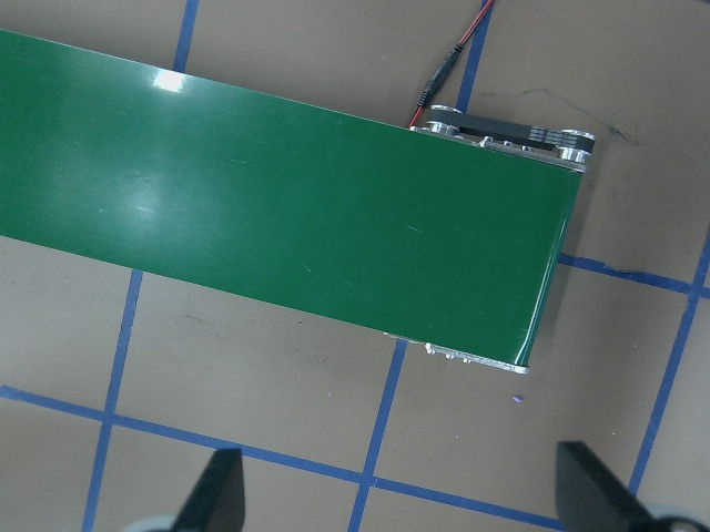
Could you tell me how far apart point (688, 484) and point (3, 365) really are (meters)? Digits only. 0.632
How far would I have to move to get from point (190, 425) to point (125, 358) in a straight line (meters)? Digits only. 0.084
What is the distance between the camera and point (190, 425) (meters)? Digits only. 0.467
what is distance of point (73, 356) to the camera
Use meters. Digits only. 0.463
Let me know the depth of point (688, 484). Use meters. Digits only. 0.462
For this image, determine the depth of point (125, 358). Use meters. Digits only. 0.462
Quick one: depth of point (3, 365) (meters)? Digits only. 0.466
Report the depth value at point (395, 44). Use meters. Digits only. 0.429
